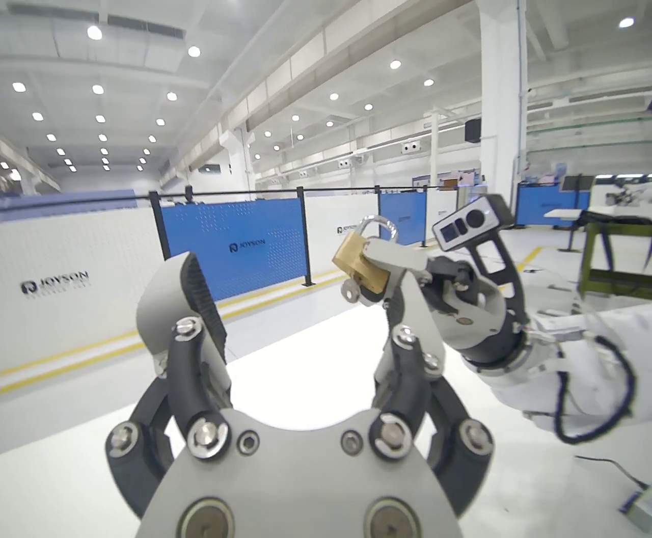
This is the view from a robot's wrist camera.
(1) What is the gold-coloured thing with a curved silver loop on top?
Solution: A padlock
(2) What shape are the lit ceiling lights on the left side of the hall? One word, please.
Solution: Round
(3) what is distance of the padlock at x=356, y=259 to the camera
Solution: 0.6 feet.
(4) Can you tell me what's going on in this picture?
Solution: A robot gripper is open over a white surface in a large, bright industrial hall, while another robotic arm holds a brass padlock nearby.
